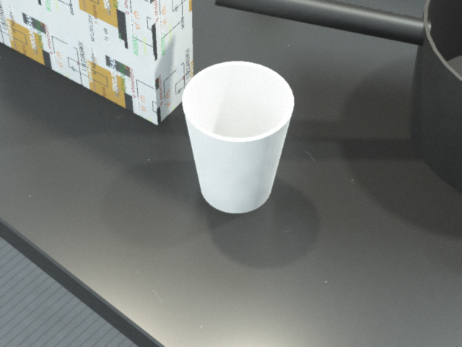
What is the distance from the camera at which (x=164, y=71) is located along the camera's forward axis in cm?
87.5

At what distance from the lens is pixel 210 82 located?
81.9cm

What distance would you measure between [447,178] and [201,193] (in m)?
0.20

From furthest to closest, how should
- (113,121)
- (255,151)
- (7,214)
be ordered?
(113,121), (7,214), (255,151)

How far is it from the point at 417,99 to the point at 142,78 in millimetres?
231

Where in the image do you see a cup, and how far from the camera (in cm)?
[237,114], 84.9 cm

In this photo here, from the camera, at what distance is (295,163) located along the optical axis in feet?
2.90

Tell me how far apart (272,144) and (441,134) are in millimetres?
152

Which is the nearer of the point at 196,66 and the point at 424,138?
the point at 424,138

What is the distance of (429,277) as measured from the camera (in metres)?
0.81

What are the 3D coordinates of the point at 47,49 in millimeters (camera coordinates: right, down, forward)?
(-165, -111, 935)

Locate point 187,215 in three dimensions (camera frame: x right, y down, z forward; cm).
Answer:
(-3.5, 3.4, 84.6)

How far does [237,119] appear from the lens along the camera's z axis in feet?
2.80

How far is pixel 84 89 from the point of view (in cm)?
93.7

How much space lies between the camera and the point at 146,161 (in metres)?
0.88

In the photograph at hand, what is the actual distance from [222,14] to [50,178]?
252mm

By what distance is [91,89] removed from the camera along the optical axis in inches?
36.80

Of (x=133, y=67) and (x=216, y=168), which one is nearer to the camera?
(x=216, y=168)
